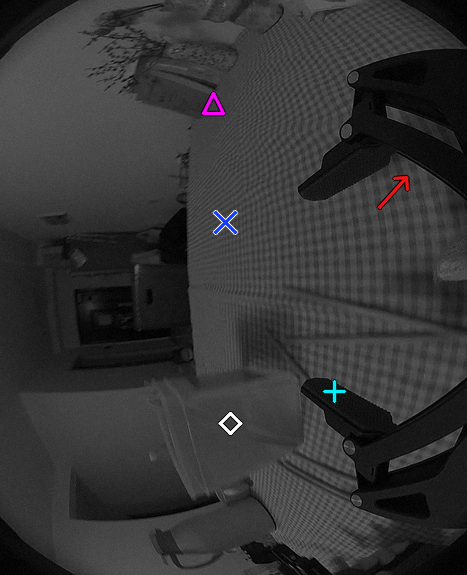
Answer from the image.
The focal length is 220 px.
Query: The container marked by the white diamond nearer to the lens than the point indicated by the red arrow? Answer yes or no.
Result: No
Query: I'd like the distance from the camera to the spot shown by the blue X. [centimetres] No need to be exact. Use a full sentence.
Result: In camera coordinates, the spot shown by the blue X has a depth of 44 centimetres.
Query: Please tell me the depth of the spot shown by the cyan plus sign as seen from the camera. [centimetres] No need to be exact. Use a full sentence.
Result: The distance between the lens and the spot shown by the cyan plus sign is 9 centimetres.
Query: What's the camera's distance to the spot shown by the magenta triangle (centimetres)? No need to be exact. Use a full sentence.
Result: From the lens, the spot shown by the magenta triangle is about 47 centimetres away.
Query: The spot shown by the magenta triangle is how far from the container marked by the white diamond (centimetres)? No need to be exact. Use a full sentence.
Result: The distance of the container marked by the white diamond from the spot shown by the magenta triangle is about 74 centimetres.
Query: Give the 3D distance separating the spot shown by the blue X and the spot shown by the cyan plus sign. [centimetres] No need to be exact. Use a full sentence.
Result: The segment joining the spot shown by the blue X and the spot shown by the cyan plus sign has a length of 40 centimetres.
